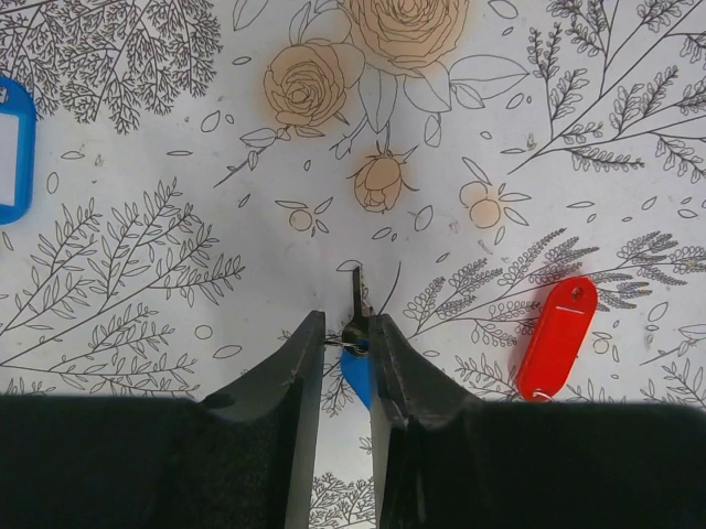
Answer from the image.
[request] Camera distance of the spot at column 267, row 88? Report lengths in centimetres.
[reply] 14.0 cm
[request] Camera-to-spot at column 618, row 237 range? Report lengths in centimetres.
[reply] 15.0 cm
[request] How far does the spot at column 638, row 345 lie from the point of view of this shot? Report lengths in centimetres.
[reply] 15.9 cm
